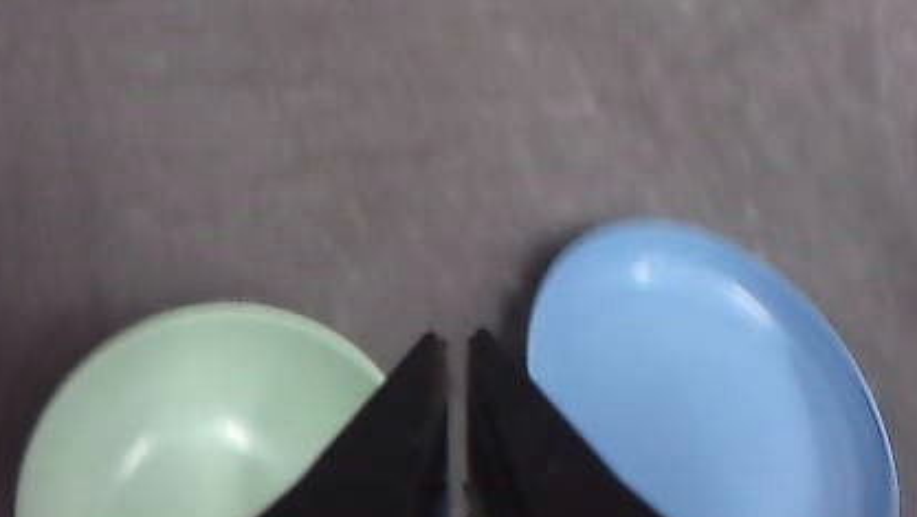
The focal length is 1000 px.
Which horizontal and vertical shift centers the end effector on the blue plate near x=728, y=397? (in meters)
=> 0.135 right, 0.235 down
What movement along the gripper's own three axes takes its tips to the green bowl near x=179, y=456? (in meters)
=> 0.106 left, 0.180 down, 0.205 forward
How far ahead of the fingertips is the blue plate near x=728, y=397, measured along the gripper's pointing direction? (in meters) Digits only.
=> 0.319
